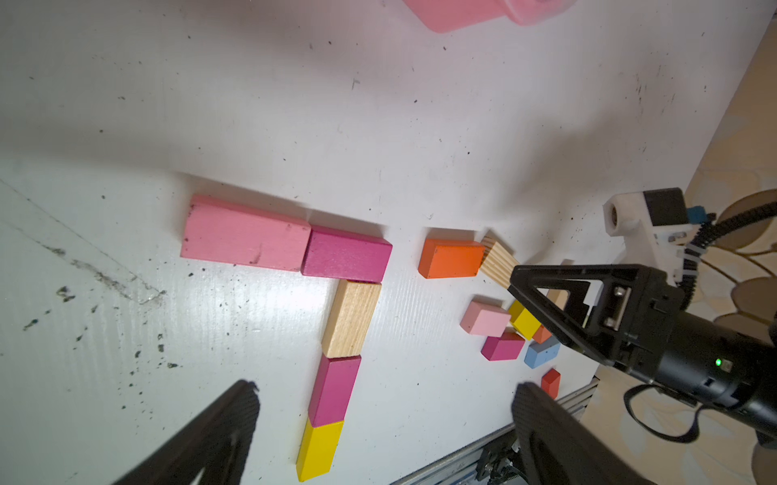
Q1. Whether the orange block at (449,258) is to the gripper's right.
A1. Yes.

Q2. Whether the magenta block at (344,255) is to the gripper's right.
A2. No.

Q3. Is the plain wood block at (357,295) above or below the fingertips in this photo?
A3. In the photo, the plain wood block at (357,295) is above the fingertips.

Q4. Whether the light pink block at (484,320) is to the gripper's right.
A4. Yes.

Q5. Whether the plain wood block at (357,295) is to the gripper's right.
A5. No.

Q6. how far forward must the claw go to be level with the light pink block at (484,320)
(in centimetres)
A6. About 15.9 cm, forward only.

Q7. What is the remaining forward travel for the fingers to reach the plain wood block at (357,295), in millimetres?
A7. The plain wood block at (357,295) is 98 mm ahead.

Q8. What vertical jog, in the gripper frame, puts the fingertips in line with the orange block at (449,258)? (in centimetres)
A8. For the arm to point straight at the orange block at (449,258), its up/down shift in the gripper's own frame is 2.8 cm down.

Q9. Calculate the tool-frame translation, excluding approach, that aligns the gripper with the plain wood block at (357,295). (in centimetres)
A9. The sideways and vertical offset from the gripper's axis to the plain wood block at (357,295) is 2.2 cm left and 3.4 cm down.

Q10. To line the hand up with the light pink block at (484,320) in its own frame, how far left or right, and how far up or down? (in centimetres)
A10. To line the gripper up with the light pink block at (484,320) in its own frame, it should move 10.3 cm right and 11.2 cm down.

